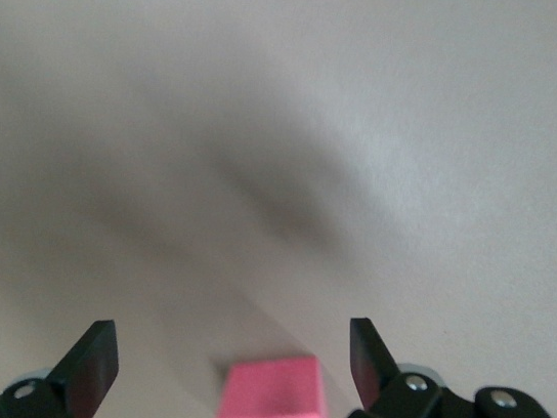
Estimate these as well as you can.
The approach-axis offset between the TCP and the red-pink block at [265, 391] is 0.07m.
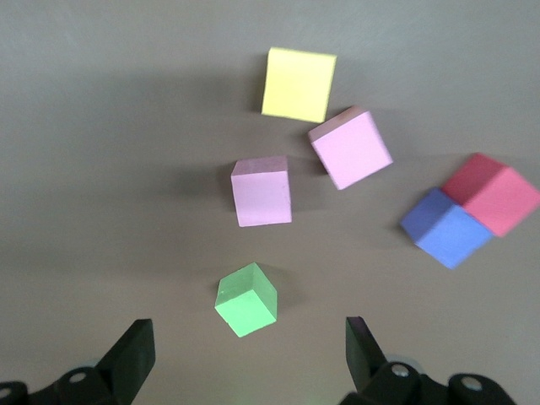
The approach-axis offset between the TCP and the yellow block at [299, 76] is 0.16m.
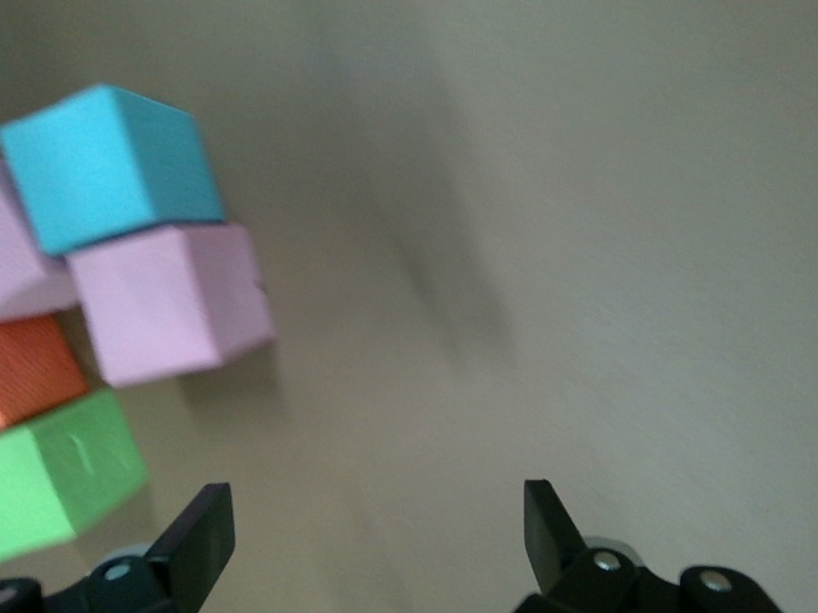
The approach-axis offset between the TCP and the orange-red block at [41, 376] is 0.11m.
